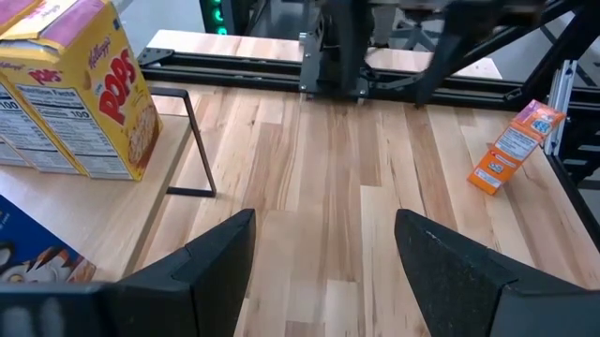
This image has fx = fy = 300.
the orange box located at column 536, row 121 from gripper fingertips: 390 mm
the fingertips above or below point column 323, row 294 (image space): above
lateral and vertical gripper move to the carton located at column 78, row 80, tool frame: 145 mm left / 45 mm up
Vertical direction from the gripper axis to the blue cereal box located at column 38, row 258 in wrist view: down
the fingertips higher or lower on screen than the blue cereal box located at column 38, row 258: higher
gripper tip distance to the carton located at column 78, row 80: 177 mm
